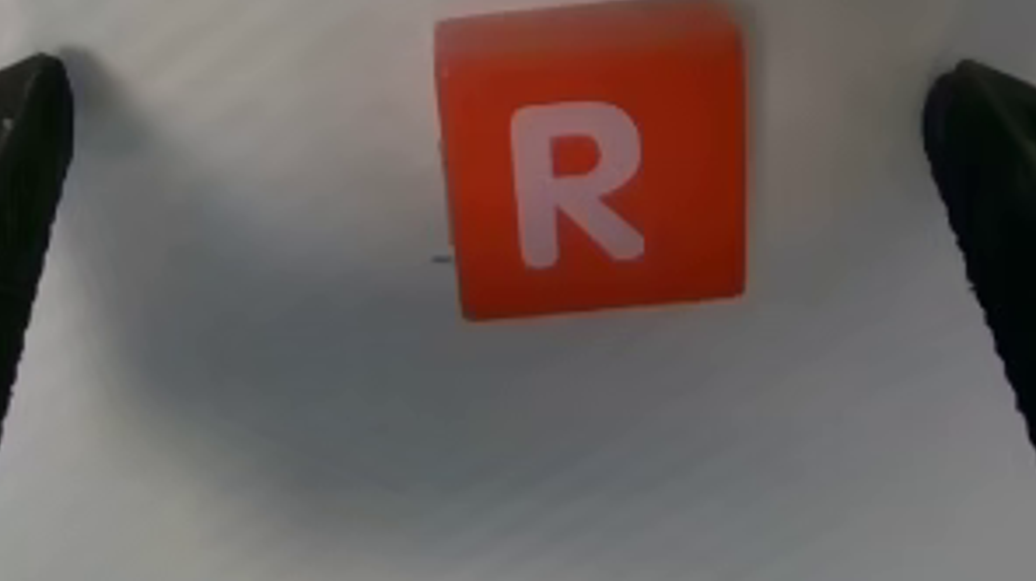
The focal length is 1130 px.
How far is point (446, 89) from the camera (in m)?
0.108
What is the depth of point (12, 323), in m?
0.104
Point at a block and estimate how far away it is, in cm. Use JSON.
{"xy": [586, 92], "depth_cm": 10.6}
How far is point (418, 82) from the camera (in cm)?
12.3
